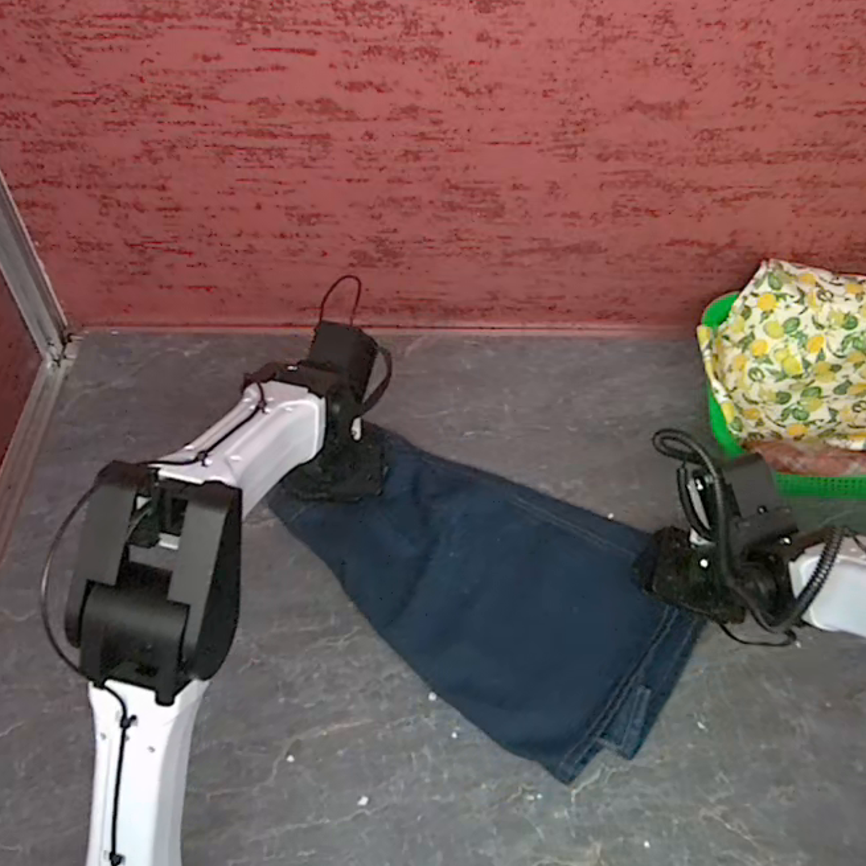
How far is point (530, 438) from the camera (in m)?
1.148
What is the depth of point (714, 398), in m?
1.039
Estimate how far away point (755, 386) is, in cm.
114.4
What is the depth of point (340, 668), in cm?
94.2
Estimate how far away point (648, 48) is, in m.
0.963
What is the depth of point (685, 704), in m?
0.929
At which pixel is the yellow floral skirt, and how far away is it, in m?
(811, 358), 1.148 m
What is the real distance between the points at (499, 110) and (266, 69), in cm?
24.4
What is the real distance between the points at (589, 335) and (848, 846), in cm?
67.1
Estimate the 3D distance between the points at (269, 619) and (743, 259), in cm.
70.4
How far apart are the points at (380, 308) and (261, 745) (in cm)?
58.4
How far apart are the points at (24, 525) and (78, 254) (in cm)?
34.6
